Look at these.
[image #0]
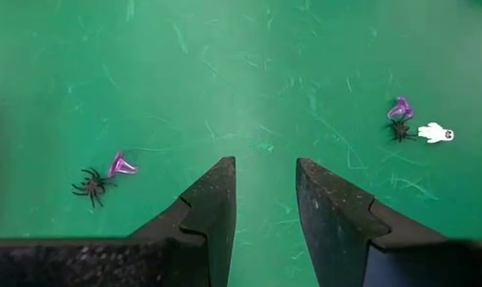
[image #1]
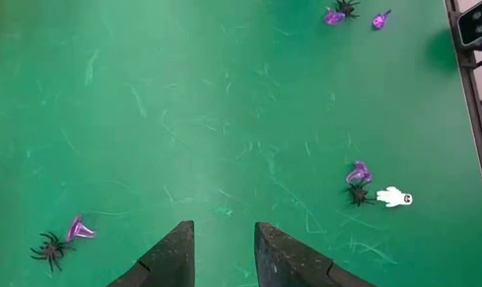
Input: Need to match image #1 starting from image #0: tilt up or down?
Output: Up
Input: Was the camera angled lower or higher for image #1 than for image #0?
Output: Higher
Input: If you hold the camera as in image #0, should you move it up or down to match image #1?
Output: Up
